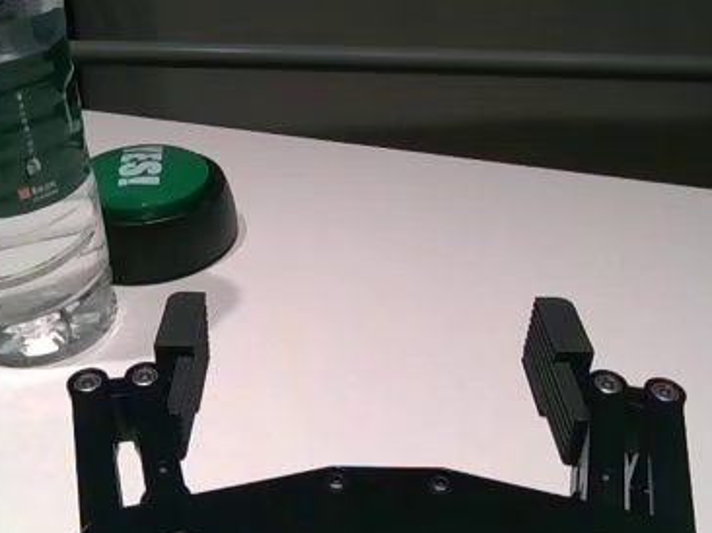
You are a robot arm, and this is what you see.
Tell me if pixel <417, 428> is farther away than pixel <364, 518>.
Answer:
yes
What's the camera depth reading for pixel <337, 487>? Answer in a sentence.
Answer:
Its depth is about 4.5 in.
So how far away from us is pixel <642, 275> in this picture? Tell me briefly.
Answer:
13.9 in, roughly.
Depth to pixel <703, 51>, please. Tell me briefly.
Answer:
Approximately 33.3 in.
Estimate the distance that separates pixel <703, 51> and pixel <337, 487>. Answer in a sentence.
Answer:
I get 34.3 in.
